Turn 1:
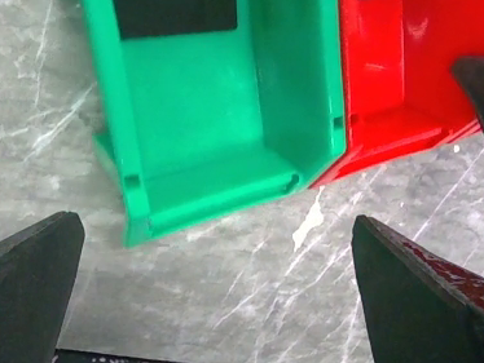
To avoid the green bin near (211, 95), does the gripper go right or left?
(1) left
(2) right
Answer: 2
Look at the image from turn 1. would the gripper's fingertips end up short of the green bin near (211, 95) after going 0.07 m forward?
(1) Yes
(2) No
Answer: 1
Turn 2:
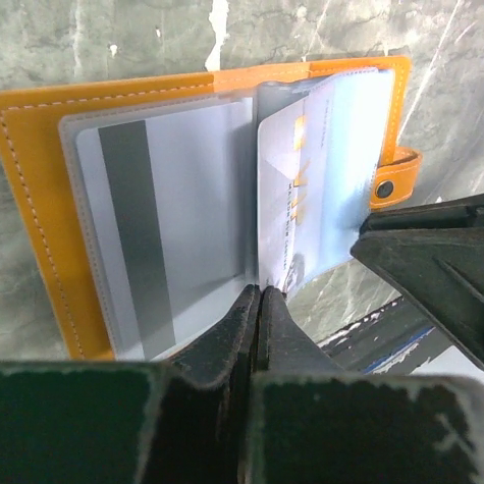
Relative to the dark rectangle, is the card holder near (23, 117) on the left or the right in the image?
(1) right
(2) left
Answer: 2
